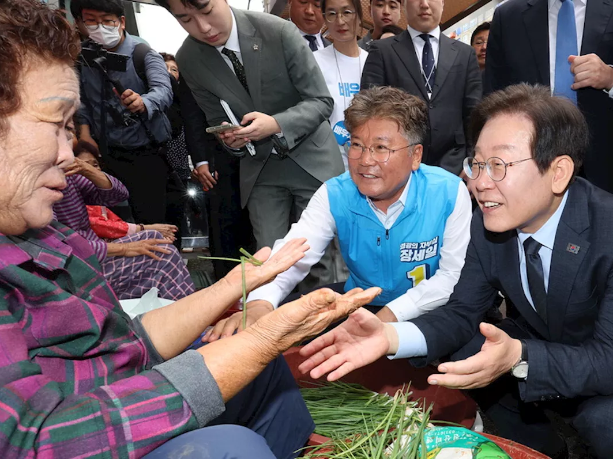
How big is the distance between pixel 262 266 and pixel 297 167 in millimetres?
1310

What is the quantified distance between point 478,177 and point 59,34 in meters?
1.19

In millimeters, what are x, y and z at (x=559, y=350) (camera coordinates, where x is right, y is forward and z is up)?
(738, 1445, -353)

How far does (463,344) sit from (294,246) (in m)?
0.71

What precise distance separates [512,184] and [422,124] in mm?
720

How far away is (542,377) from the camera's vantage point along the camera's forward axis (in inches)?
55.6

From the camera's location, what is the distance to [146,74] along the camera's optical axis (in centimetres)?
334

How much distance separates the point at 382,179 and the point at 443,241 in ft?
1.27

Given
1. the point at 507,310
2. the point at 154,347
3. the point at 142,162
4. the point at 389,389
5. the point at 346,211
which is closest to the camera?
the point at 154,347

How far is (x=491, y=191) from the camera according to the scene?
1522 millimetres

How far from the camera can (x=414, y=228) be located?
2.09 m

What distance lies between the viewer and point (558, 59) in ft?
7.67

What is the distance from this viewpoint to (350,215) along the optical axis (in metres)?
2.13

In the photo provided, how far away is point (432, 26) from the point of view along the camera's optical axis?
284 centimetres

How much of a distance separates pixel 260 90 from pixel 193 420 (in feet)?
6.55

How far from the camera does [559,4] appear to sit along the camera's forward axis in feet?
7.71

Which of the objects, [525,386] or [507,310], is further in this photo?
[507,310]

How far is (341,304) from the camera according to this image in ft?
4.00

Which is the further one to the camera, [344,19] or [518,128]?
[344,19]

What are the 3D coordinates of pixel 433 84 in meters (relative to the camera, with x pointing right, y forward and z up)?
(0.73, 2.83, 0.82)

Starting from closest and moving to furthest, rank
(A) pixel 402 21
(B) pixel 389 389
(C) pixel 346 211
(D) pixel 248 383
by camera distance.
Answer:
(D) pixel 248 383, (B) pixel 389 389, (C) pixel 346 211, (A) pixel 402 21

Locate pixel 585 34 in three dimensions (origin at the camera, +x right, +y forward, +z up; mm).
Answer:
(1281, 2272, 894)
